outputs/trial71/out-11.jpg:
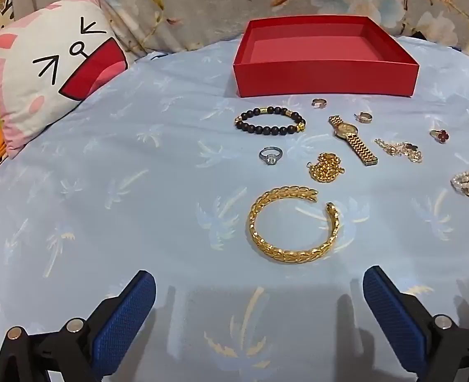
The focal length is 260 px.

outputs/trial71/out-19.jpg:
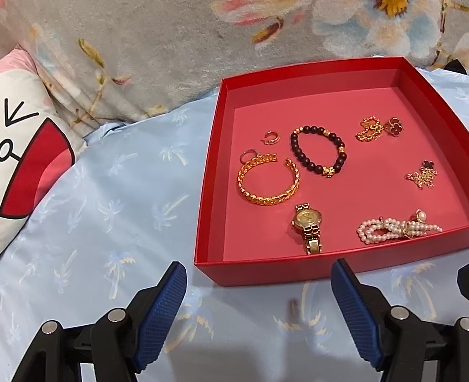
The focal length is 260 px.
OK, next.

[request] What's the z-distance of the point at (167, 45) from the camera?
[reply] 0.342 m
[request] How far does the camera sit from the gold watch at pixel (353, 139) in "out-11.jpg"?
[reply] 0.213 m
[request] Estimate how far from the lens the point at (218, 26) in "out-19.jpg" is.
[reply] 0.318 m
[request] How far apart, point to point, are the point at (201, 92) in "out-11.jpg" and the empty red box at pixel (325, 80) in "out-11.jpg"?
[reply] 0.176 m
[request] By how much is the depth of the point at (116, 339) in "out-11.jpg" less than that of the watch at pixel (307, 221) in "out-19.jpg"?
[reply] 0.113 m
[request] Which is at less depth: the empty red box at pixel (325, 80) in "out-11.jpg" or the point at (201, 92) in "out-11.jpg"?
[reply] the empty red box at pixel (325, 80) in "out-11.jpg"
